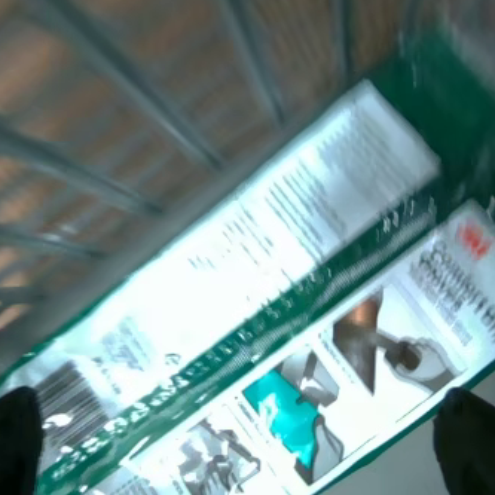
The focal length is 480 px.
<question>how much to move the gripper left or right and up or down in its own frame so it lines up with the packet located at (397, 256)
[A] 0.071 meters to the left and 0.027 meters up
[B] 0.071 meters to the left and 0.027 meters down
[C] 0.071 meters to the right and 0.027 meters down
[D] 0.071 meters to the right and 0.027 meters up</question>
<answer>C</answer>
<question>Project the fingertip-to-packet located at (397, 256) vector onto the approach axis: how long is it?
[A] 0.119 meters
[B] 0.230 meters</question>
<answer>A</answer>
